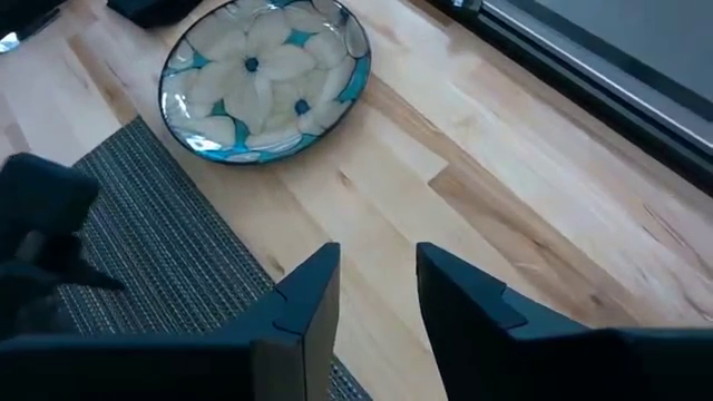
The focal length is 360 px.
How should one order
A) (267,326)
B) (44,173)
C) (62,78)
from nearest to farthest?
(267,326) < (44,173) < (62,78)

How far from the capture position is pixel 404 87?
0.35 m

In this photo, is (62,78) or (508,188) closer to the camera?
(508,188)

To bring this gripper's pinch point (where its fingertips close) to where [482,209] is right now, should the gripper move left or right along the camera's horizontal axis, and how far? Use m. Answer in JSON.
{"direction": "right", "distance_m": 0.096}

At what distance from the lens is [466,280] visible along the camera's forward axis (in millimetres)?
78

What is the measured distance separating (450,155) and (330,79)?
0.459 ft

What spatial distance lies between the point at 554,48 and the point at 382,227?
23.5 cm

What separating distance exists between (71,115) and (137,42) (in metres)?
0.11

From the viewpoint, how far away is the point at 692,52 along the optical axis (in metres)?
0.32

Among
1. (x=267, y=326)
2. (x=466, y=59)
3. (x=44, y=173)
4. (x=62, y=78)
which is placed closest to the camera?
(x=267, y=326)

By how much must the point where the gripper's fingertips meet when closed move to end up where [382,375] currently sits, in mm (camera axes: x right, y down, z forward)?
(11, 110, 153)

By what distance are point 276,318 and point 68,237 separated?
223 mm

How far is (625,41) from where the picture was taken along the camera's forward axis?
1.091 ft

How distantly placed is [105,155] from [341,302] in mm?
289

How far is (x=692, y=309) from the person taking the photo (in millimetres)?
253

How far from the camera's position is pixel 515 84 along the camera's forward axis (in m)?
0.34

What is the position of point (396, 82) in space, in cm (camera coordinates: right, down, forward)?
(4.2, -11.5, 35.8)

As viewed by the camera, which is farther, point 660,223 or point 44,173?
point 660,223

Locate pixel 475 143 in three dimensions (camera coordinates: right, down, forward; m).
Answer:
(0.108, -0.050, 0.322)

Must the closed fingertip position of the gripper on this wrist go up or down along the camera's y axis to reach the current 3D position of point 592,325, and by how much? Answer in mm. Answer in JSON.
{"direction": "down", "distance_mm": 72}

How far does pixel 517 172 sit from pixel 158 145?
0.34m

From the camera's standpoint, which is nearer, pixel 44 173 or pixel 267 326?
pixel 267 326

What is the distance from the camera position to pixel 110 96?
0.40 m

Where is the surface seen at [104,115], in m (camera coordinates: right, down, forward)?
(-0.272, -0.092, 0.391)

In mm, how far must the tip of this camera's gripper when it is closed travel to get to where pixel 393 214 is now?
200

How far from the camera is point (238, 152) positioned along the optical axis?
0.33m

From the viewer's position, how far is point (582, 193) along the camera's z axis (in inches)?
11.53
